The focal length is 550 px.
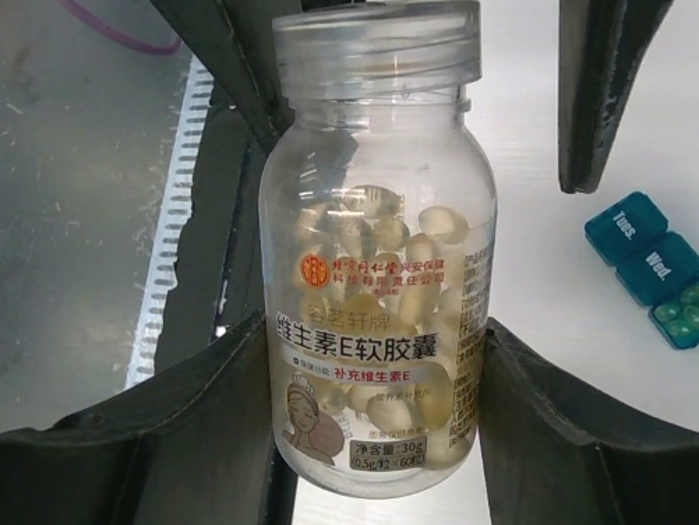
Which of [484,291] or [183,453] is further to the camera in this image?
[484,291]

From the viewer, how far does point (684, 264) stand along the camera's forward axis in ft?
0.93

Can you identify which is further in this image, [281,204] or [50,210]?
[50,210]

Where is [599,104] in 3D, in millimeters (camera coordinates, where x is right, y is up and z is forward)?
(51, 32, 107)

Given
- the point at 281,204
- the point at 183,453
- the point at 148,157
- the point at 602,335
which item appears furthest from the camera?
the point at 148,157

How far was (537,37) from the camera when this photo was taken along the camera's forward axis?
1.191 ft

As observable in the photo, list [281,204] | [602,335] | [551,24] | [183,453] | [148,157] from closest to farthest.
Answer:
[183,453] → [281,204] → [602,335] → [551,24] → [148,157]

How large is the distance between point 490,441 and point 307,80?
8.4 cm

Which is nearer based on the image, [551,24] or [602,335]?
[602,335]

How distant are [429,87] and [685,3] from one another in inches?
13.49

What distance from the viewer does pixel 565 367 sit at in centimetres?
31.2

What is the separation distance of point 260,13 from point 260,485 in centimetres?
10.4

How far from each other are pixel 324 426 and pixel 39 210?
0.45 m

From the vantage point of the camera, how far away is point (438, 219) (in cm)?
9.9

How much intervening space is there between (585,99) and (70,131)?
1.580 ft

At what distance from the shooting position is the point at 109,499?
2.45 inches

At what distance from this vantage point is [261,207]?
0.11m

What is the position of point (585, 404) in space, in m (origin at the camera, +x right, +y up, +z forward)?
(0.037, -0.022, 0.082)

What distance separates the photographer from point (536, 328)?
1.059ft

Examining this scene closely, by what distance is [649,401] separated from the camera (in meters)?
0.29

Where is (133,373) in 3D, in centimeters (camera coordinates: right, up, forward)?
(-15.8, -8.1, 41.0)

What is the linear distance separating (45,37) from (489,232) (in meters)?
0.56

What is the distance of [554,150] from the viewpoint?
34.3 centimetres
